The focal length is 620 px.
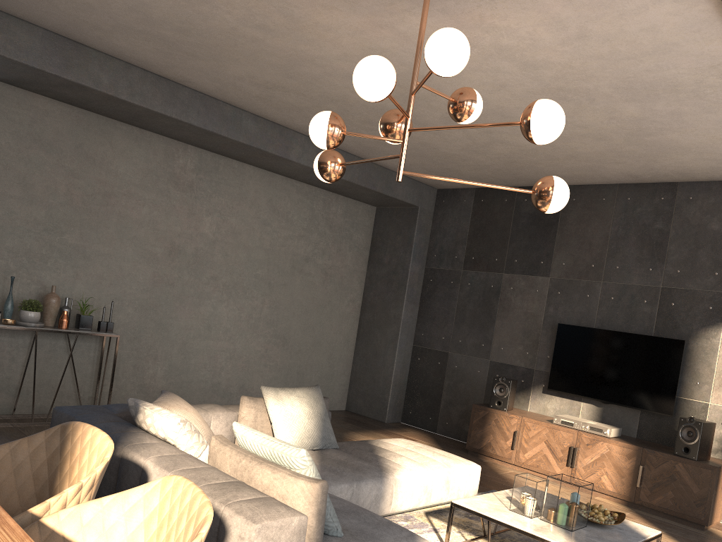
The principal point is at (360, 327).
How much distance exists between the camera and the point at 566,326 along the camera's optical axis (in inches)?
258

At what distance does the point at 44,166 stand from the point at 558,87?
422 centimetres

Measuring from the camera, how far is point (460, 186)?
7670 mm

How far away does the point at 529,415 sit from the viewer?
6.53m

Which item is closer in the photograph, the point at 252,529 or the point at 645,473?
the point at 252,529

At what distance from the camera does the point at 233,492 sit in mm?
2460

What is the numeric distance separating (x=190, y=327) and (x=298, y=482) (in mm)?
4405

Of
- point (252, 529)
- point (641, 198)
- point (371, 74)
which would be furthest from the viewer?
point (641, 198)

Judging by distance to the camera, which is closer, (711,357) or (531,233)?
(711,357)

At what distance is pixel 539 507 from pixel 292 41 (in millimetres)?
3352

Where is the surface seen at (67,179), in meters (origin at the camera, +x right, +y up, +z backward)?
(-2.59, 1.31, -5.49)

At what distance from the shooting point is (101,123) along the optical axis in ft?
18.5

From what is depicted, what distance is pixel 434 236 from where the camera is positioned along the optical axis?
314 inches

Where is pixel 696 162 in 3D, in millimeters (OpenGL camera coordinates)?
(2869, 1415, -5329)

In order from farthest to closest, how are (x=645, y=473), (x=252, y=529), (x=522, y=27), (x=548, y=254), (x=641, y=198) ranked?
(x=548, y=254), (x=641, y=198), (x=645, y=473), (x=522, y=27), (x=252, y=529)

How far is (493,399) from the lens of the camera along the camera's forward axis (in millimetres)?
6620

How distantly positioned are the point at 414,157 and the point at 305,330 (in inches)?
97.6

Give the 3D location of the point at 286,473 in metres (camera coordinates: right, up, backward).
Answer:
(-0.30, -0.60, -2.55)

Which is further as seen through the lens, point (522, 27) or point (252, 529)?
point (522, 27)

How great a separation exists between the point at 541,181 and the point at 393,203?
480cm

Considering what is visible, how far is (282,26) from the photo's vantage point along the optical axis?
12.8ft

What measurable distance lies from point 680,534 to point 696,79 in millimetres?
3397

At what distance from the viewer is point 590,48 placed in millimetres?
3560
